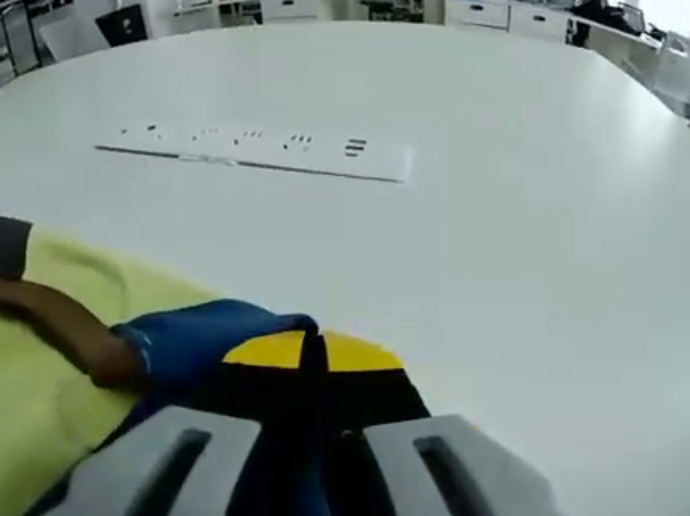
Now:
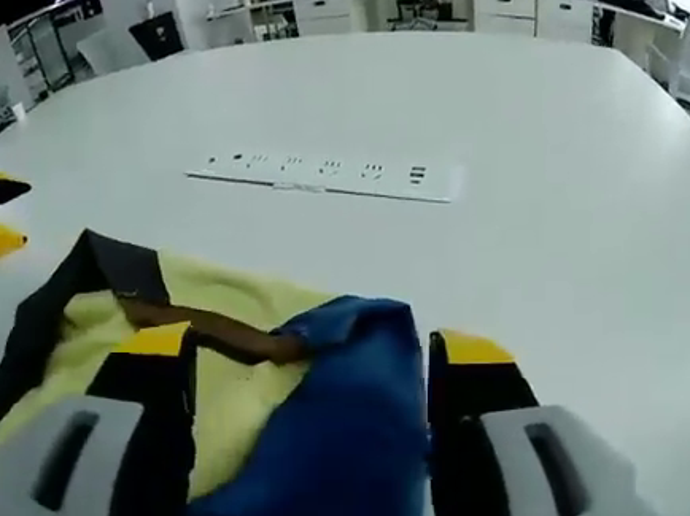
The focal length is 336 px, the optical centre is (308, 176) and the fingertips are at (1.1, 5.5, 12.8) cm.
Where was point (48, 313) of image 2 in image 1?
out of view
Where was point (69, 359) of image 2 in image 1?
out of view
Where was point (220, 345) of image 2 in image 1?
[57, 340]
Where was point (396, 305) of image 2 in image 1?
[287, 316]
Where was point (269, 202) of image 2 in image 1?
[182, 175]
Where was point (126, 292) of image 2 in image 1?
out of view
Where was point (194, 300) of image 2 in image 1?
[54, 279]
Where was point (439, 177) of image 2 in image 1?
[385, 153]
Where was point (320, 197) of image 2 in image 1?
[241, 171]
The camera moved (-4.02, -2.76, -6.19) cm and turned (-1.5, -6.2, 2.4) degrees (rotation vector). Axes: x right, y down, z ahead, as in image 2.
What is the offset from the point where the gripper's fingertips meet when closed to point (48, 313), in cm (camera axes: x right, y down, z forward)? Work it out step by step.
Same point in image 1: out of view, so can't triangulate
Depth ≈ 19.9 cm
Right of the camera ≈ -21.5 cm
Down from the camera ≈ 11.4 cm
From the fingertips = (right, down, depth) − fingertips = (-21.5, 11.4, 19.9) − (1.1, 5.5, 12.8) = (-22.6, 5.9, 7.1) cm
Would the fingertips close on that exact spot? no
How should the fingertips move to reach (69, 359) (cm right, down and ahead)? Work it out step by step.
Same point in image 1: out of view, so can't triangulate
Depth ≈ 17.2 cm
Right of the camera ≈ -17.5 cm
Down from the camera ≈ 13.5 cm
From the fingertips = (right, down, depth) − fingertips = (-17.5, 13.5, 17.2) − (1.1, 5.5, 12.8) = (-18.6, 8.0, 4.4) cm
Would the fingertips close on that exact spot? no
